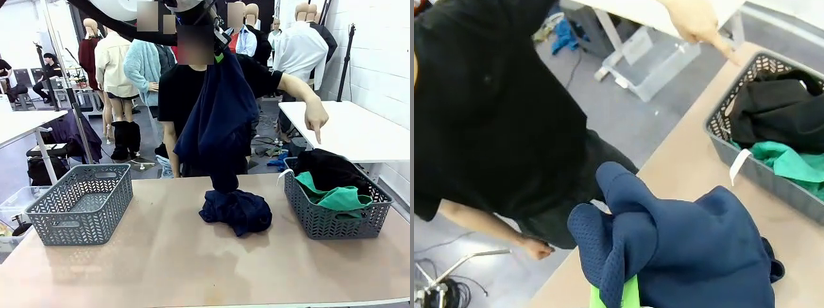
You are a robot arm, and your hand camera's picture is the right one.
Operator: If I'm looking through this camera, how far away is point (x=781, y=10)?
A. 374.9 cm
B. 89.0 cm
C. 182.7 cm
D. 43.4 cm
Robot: C
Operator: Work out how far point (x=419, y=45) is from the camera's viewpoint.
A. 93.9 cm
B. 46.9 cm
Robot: B
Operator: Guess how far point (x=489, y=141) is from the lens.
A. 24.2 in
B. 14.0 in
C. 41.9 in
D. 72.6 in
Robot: A
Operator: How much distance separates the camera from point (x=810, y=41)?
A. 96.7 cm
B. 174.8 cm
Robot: B
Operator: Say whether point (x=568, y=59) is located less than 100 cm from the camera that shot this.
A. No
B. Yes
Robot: A
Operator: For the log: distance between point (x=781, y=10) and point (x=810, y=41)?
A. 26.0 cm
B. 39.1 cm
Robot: A
